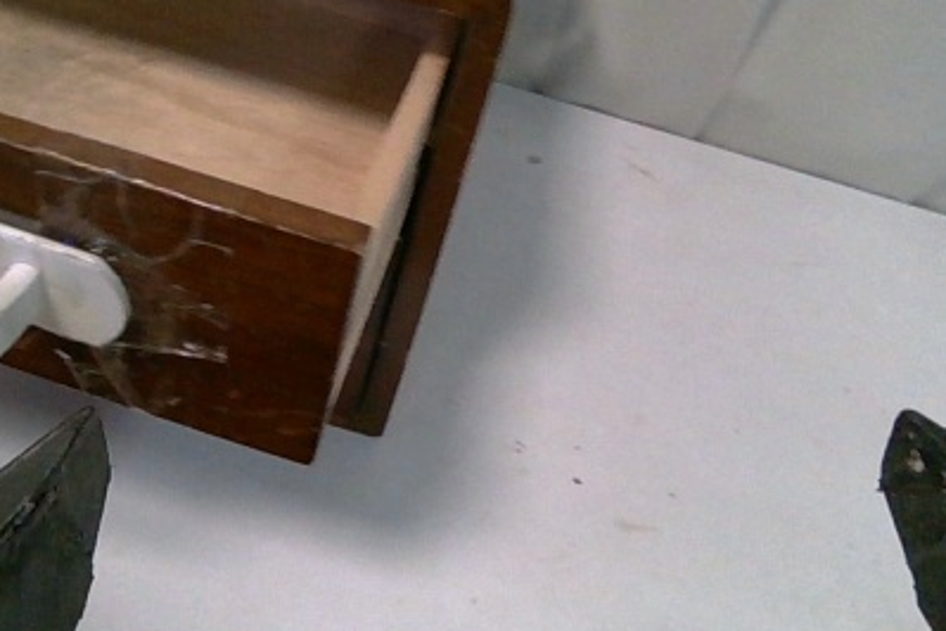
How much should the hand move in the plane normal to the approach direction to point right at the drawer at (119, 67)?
11.4 centimetres left, then 5.7 centimetres down
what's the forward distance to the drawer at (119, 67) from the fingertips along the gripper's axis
25.8 centimetres
